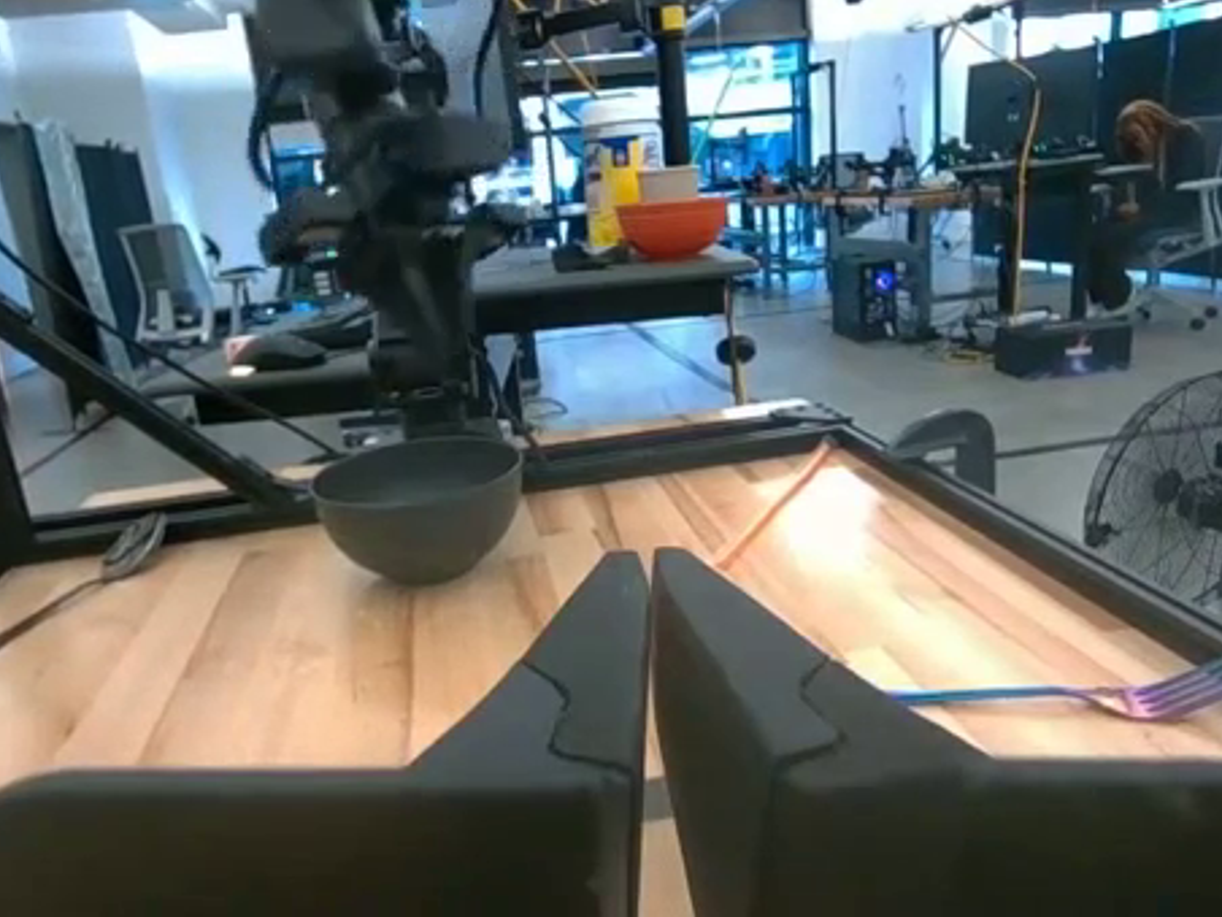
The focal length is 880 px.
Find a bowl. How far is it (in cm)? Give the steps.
Pixel: (414, 509)
Endpoints: (320, 511), (515, 511)
Apparent size = 515 − 320 = 195 px
Actual size ≈ 12.9 cm
Distance = focal length × actual size ÷ apparent size = 880 × 12.9 ÷ 195 = 58.2 cm
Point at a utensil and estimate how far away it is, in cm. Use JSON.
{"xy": [125, 563], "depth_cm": 67.1}
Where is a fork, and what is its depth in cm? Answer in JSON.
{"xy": [1171, 699], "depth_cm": 40.2}
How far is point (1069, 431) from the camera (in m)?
3.250
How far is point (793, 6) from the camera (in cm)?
519.9
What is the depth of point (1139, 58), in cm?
453.6
